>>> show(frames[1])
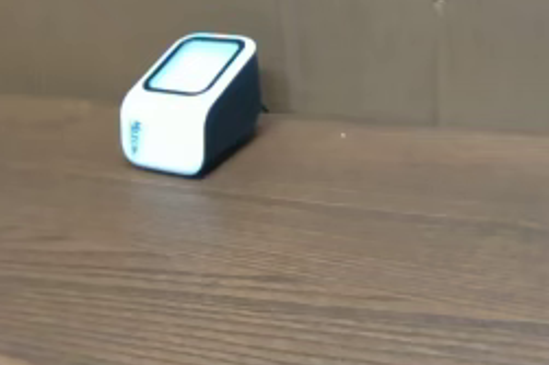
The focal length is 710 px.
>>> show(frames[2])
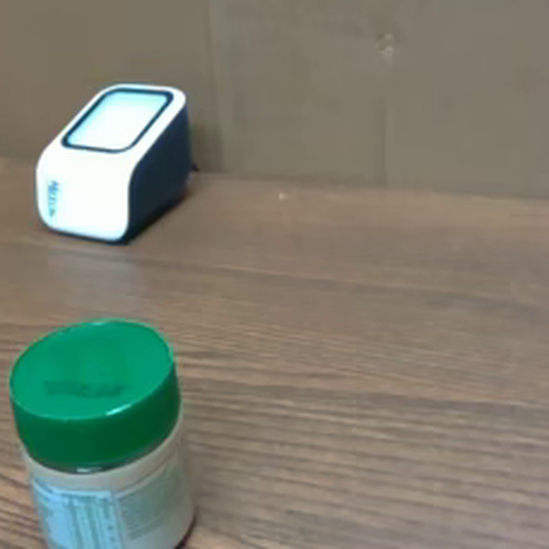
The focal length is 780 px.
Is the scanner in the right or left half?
Left.

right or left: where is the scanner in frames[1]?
Left.

